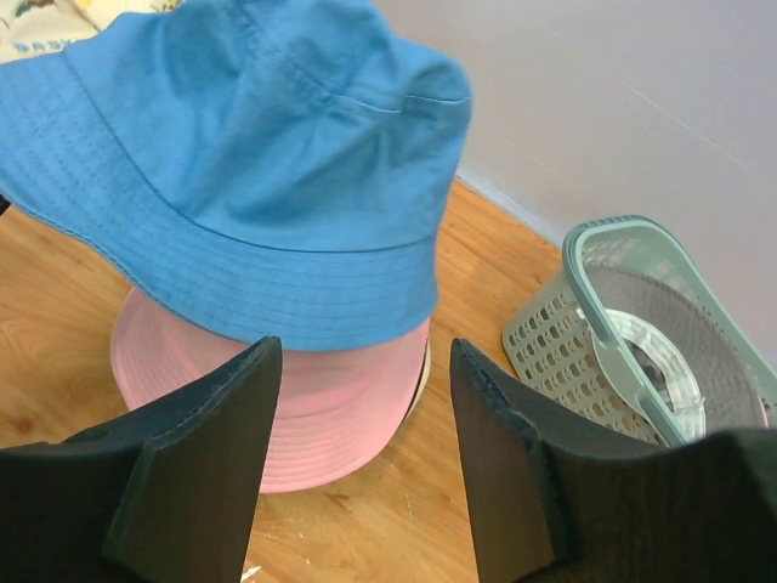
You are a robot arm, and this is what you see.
- Teleop check — nudging the hand 0.06 meters forward, would it still be short of the blue hat at x=255, y=152? (yes/no)
- yes
- sideways offset the pink hat at x=346, y=400 vs gripper
Report lengths in meters. Tell me briefly.
- Estimate: 0.020 meters to the left.
- How far ahead, along the approach direction, is the pink hat at x=346, y=400 from the gripper fingers (meters)? Tell me briefly.
- 0.068 meters.
- Sighting down the gripper, is the blue hat at x=255, y=152 within 0.042 meters of that line? (yes/no)
- no
